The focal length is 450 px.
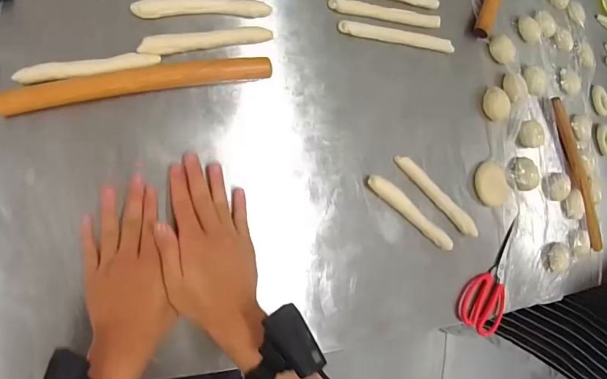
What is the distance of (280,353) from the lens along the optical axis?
39.1cm

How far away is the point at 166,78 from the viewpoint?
459 mm

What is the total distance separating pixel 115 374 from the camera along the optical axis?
1.209ft

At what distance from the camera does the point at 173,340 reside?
0.475 m

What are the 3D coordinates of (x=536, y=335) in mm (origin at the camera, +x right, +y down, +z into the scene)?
(581, 308, 936)

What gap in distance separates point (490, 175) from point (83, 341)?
0.603 metres

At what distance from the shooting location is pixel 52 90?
416mm

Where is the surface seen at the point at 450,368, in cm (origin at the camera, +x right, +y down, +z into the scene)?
(65.3, 71.0, 171.9)

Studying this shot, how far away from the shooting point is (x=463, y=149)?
62.9 centimetres

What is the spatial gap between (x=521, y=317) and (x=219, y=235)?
2.536 feet

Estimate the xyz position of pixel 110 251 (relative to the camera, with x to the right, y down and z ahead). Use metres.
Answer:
(-0.199, 0.061, 0.430)

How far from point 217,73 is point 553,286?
66.2 centimetres

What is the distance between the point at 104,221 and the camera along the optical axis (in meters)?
0.436

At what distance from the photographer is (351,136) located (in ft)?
1.846

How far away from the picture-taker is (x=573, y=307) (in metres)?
0.926
